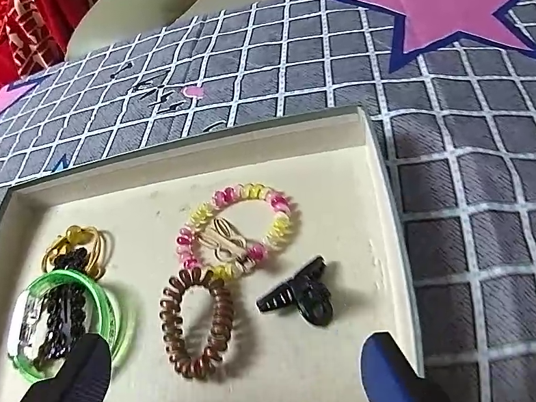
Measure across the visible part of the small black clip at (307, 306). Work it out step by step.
True size ≈ 3.0 cm
Edge pixels: (287, 279), (322, 326)
Size in pixels = √((322 − 287)² + (326 − 279)²) = 59 px
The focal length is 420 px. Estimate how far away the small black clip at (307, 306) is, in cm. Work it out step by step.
Distance = focal length × true size / size in pixels = 420 × 3.0 / 59 = 21.4 cm
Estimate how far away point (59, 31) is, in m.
0.852
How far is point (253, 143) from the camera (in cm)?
27.2
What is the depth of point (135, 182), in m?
0.308
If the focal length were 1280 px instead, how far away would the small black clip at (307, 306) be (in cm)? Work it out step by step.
Distance = focal length × true size / size in pixels = 1280 × 3.0 / 59 = 65.1 cm
